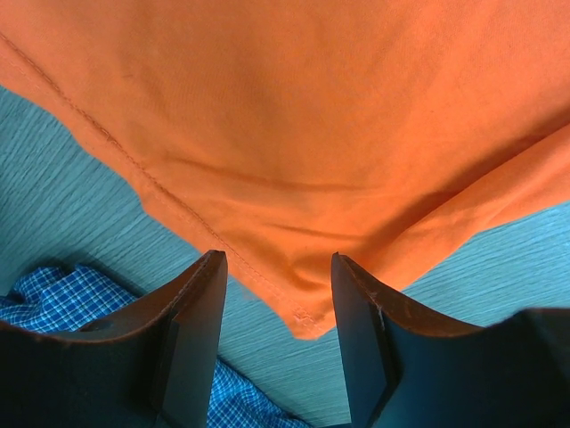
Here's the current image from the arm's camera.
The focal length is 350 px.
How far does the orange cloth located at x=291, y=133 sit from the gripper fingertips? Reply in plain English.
It's 0.053 m.
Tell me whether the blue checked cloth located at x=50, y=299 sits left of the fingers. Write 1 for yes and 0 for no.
1
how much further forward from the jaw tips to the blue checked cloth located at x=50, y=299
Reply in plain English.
Approx. 0.012 m.
